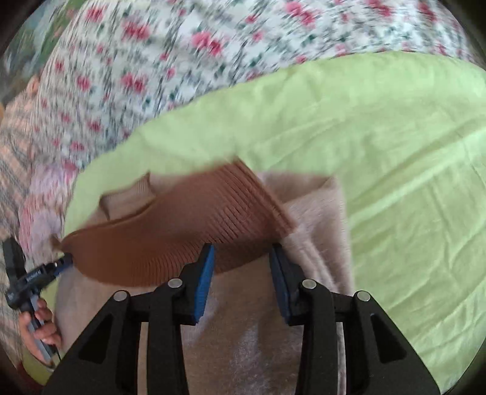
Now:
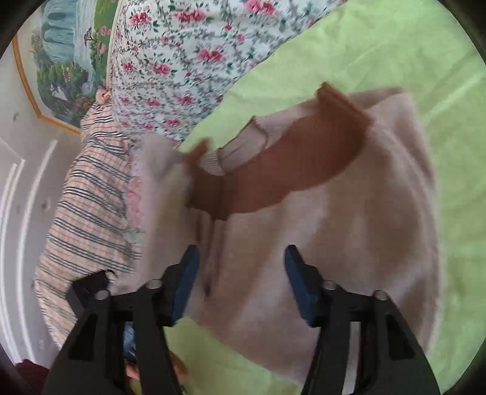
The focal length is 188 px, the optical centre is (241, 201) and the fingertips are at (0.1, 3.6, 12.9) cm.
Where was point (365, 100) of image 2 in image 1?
[282, 188]
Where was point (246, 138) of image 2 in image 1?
[136, 192]
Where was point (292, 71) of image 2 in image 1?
[208, 127]
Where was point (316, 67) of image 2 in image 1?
[236, 130]
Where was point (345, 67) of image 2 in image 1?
[270, 138]
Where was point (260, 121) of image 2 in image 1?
[154, 180]
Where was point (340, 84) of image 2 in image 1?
[258, 157]
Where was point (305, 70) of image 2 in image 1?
[222, 130]
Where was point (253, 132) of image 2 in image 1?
[144, 188]
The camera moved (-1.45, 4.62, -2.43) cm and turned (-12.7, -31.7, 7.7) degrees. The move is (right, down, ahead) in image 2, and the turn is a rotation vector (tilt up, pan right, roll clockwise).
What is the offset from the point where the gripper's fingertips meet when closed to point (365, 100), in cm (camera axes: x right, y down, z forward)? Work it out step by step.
Match in image 1: (282, 188)
Lens distortion: too large to triangulate
Estimated depth ≈ 13.5 cm
Right of the camera ≈ 12.3 cm
Down from the camera ≈ -10.0 cm
From the fingertips = (right, down, depth) - fingertips = (12.3, -10.0, 13.5) - (0.1, 3.6, 12.9) = (12.2, -13.6, 0.6) cm
If I closed now, would that point be between the fingertips? no
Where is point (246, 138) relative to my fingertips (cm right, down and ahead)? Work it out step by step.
Match in image 1: (136, 192)
Lens distortion: too large to triangulate
Estimated depth ≈ 24.3 cm
Right of the camera ≈ 0.7 cm
Down from the camera ≈ -8.4 cm
From the fingertips = (right, down, depth) - fingertips = (0.7, -8.4, 24.3) - (0.1, 3.6, 12.9) = (0.6, -12.0, 11.4) cm
If I closed now, would that point be between the fingertips? no
